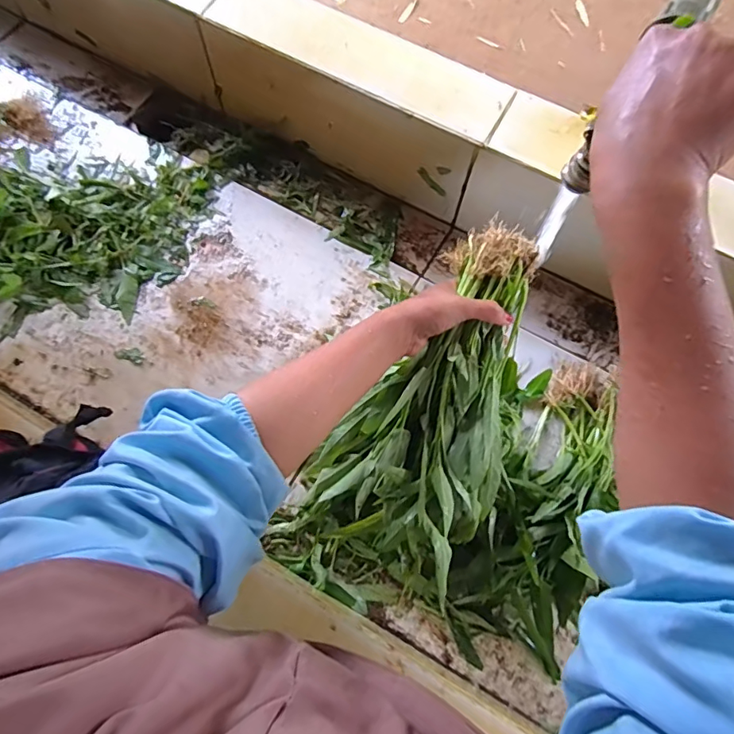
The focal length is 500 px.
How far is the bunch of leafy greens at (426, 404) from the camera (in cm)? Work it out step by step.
Endpoints: (530, 240), (337, 534)
Physical size ≈ 33.0 cm
Size in the image = √((530 - 337)² + (534 - 240)²) = 352 px
Depth = focal length · physical size / size in the image = 500 · 33.0 / 352 = 46.9 cm
